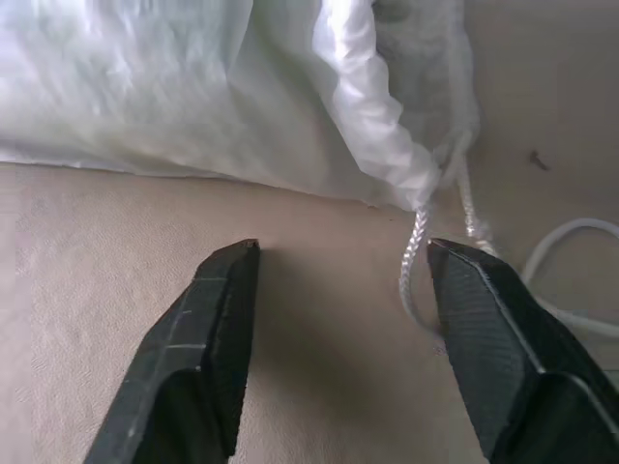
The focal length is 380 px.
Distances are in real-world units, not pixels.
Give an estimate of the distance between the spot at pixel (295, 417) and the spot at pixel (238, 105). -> 2.7 inches
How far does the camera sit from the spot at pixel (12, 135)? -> 3.5 inches
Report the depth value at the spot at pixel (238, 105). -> 3.2 inches
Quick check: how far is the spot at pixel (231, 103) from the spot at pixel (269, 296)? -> 1.8 inches
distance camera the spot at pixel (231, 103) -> 3.2 inches
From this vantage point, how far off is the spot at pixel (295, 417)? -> 3.3 inches
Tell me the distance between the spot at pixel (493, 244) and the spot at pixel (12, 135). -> 4.9 inches
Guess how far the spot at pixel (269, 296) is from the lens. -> 3.8 inches
